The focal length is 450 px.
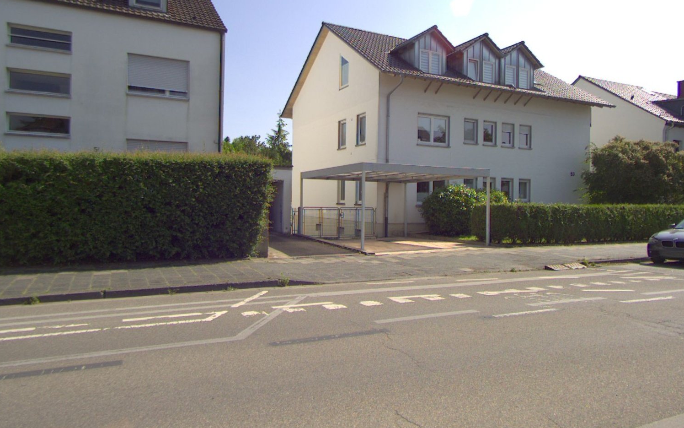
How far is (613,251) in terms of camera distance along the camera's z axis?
1387 centimetres

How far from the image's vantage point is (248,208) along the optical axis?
10.9 meters

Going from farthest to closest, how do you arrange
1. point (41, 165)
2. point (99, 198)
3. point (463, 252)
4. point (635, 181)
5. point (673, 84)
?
1. point (673, 84)
2. point (635, 181)
3. point (463, 252)
4. point (99, 198)
5. point (41, 165)

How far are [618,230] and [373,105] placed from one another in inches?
439

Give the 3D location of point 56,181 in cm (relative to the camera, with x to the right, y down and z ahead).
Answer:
(-582, -63, 887)

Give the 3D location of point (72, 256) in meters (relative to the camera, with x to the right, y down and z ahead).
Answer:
(-5.61, 0.85, 9.12)

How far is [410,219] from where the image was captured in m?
21.1

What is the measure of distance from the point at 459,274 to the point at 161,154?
6.81m

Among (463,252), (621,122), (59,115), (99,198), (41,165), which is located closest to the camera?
(41,165)

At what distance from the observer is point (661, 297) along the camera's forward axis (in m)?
7.42

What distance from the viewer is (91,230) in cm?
936

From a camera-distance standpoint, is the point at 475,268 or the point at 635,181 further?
the point at 635,181

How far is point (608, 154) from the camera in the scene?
24512 mm

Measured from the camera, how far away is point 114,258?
9.20 m

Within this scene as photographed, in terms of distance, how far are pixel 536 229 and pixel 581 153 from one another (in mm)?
12449

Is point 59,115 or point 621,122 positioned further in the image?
point 621,122

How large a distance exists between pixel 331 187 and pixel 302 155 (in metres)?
4.56

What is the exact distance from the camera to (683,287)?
28.4 ft

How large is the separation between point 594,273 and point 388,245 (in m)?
5.59

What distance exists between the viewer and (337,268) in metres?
9.62

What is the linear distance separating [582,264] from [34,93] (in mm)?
16884

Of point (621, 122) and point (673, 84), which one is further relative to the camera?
point (673, 84)

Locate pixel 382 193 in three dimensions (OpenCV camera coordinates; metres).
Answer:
(1.77, -0.90, 20.30)
